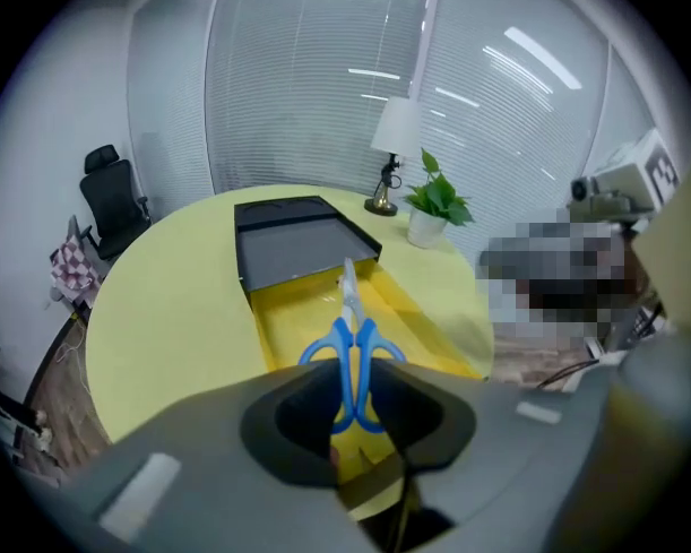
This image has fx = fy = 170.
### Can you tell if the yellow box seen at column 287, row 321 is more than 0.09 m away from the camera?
yes

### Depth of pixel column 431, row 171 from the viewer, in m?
0.377

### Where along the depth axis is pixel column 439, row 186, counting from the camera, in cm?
34.3

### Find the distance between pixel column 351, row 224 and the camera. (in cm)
30.6

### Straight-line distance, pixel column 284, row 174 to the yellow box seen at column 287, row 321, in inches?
33.3

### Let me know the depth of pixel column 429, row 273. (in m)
0.357

